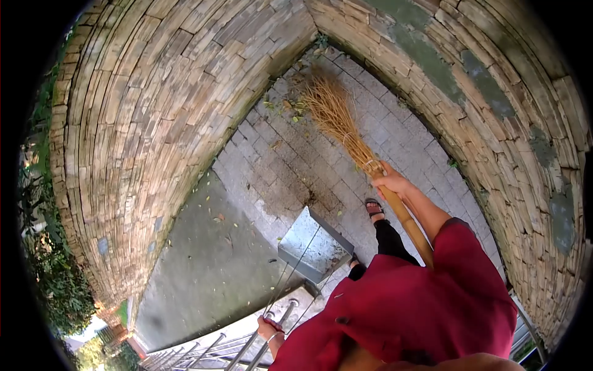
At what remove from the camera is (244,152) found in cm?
129.4

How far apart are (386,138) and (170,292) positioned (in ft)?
9.785

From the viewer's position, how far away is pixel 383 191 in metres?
0.465

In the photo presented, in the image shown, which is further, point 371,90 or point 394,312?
point 371,90

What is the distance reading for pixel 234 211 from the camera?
4.627ft

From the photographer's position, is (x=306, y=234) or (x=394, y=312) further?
(x=306, y=234)

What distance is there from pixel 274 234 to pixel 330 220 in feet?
1.388

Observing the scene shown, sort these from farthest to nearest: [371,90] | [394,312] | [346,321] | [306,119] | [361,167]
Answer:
[306,119], [371,90], [361,167], [346,321], [394,312]

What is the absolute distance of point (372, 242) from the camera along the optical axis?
113.7 centimetres

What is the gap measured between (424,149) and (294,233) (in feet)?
2.956

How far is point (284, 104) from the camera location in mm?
1145

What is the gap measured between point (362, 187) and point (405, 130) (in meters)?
0.429

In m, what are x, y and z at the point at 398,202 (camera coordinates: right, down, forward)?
(0.215, 0.019, 0.423)

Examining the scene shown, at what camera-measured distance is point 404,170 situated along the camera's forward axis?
39.68 inches

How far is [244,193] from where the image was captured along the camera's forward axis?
135.4cm

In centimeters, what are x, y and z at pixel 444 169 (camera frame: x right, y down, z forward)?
(81.2, -15.2, 92.2)

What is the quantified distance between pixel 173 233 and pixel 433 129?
95.68 inches

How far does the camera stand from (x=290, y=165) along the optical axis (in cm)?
122.4

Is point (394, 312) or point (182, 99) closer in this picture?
point (394, 312)

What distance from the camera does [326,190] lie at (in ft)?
3.885

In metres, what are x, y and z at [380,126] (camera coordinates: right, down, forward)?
(0.416, -0.401, 1.009)

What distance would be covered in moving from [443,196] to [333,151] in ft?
2.440

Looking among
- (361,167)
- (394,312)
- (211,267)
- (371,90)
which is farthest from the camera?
(211,267)
